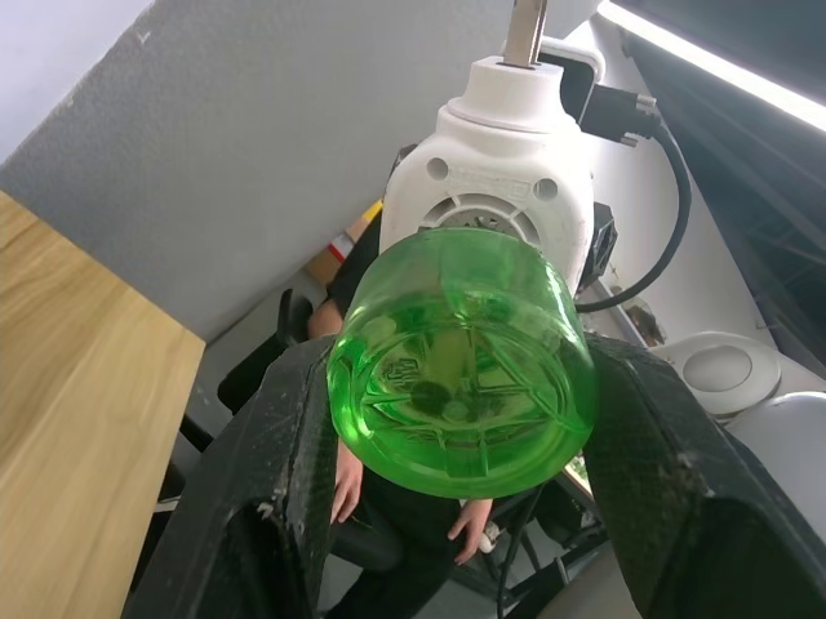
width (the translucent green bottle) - 4.1 cm
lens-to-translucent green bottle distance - 8.5 cm
